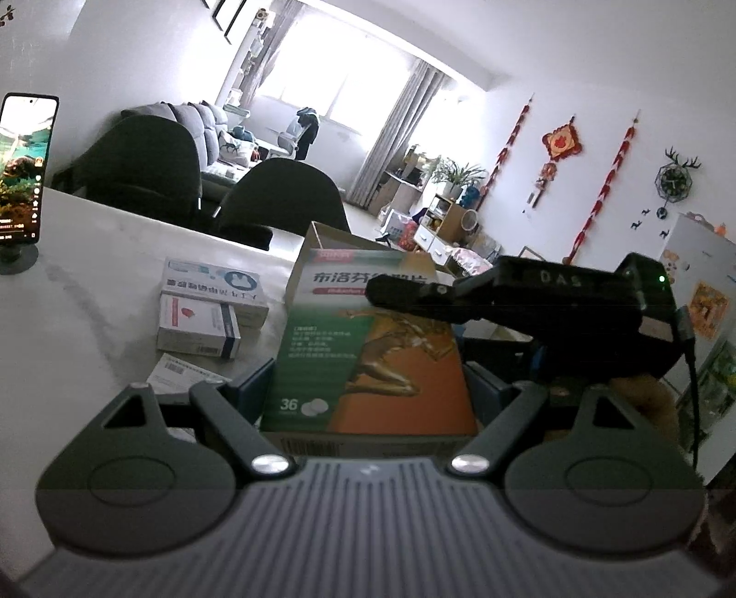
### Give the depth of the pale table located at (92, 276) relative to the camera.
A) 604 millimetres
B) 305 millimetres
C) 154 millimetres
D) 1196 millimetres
B

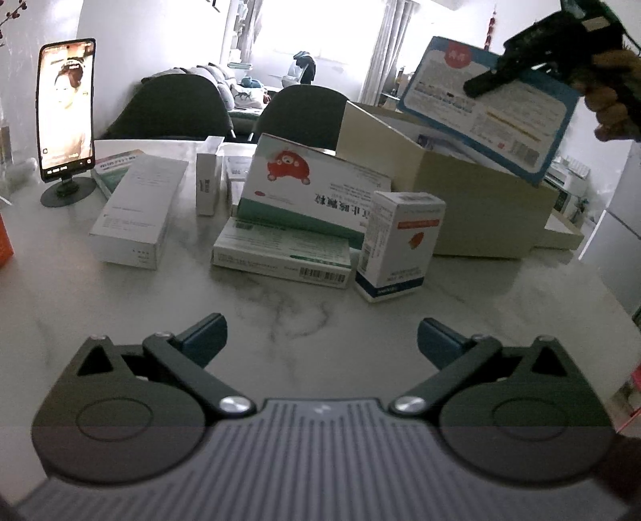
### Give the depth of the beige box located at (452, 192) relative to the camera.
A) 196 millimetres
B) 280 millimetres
B

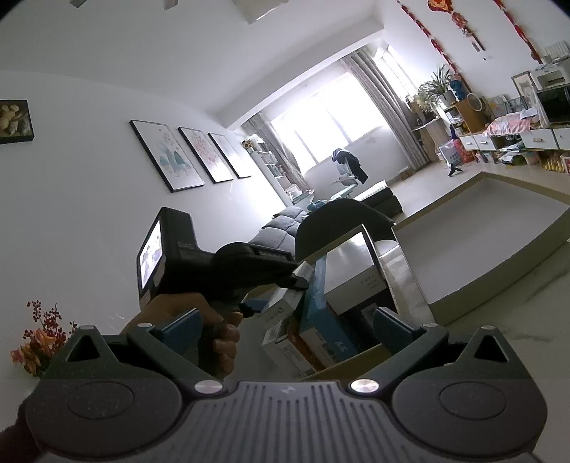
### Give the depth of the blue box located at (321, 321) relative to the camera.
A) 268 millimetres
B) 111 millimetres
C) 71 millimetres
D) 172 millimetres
A

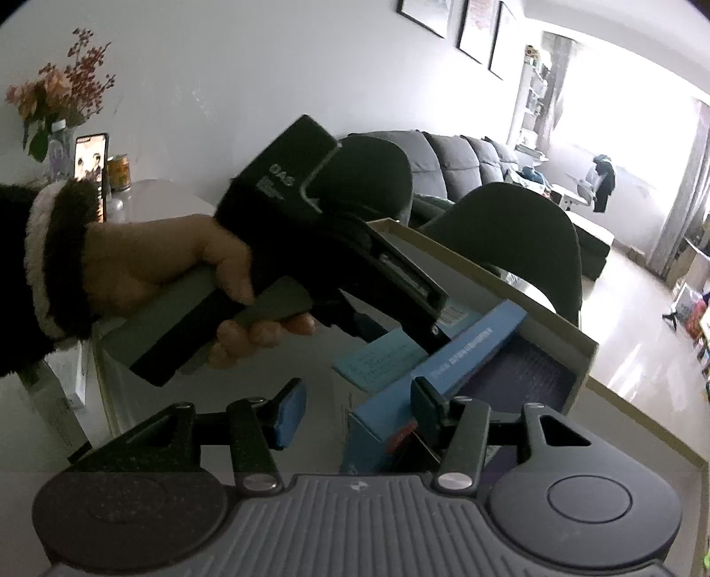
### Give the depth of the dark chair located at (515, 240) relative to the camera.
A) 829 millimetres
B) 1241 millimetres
A

